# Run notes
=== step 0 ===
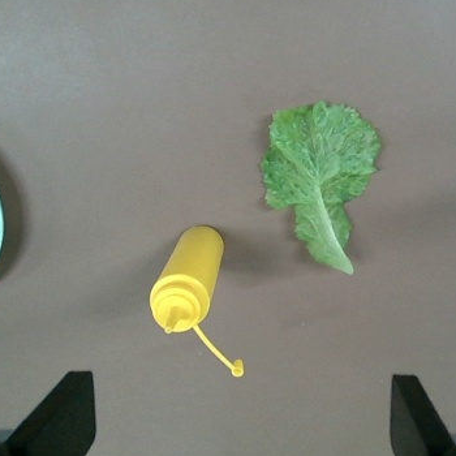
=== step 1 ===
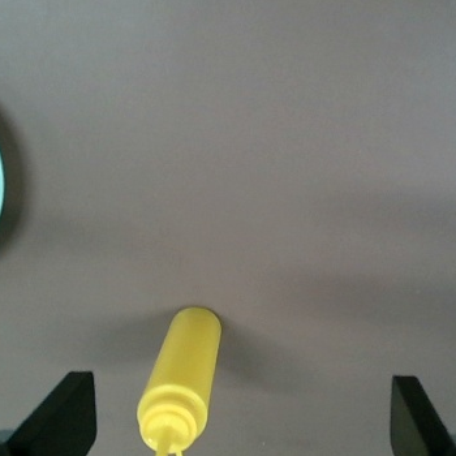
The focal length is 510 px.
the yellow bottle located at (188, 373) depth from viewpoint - 0.361 metres
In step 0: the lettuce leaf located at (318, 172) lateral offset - right by 0.051 metres
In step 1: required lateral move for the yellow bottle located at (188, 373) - left
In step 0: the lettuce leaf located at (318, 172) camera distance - 0.492 metres
